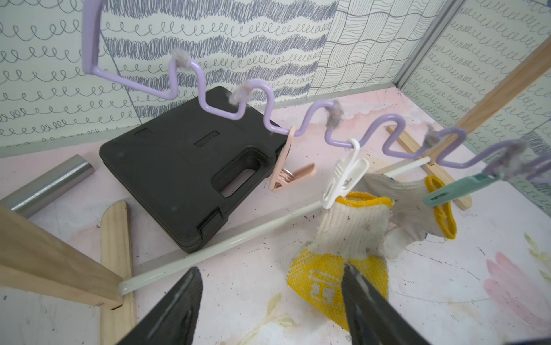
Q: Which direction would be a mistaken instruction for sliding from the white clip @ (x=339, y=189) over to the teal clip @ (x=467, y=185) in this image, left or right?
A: Left.
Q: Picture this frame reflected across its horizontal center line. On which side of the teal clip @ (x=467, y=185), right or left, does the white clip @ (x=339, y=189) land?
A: Left.
